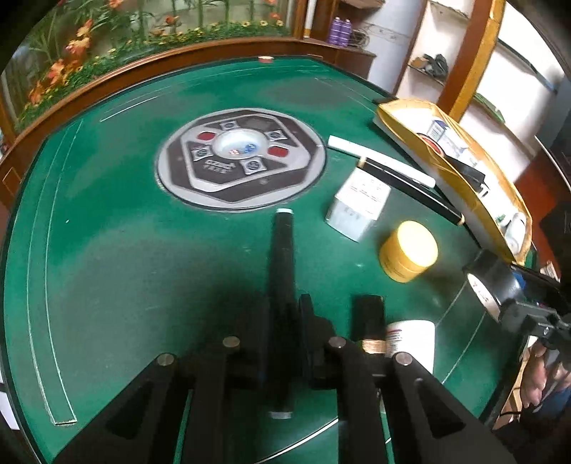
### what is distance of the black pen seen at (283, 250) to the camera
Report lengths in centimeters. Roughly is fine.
16 cm

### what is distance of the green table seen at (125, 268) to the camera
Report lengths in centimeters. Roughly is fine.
14 cm

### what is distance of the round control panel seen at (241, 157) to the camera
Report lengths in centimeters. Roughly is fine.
21 cm

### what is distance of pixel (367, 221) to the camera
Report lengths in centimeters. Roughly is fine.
15 cm

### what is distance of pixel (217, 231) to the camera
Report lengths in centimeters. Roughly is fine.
17 cm

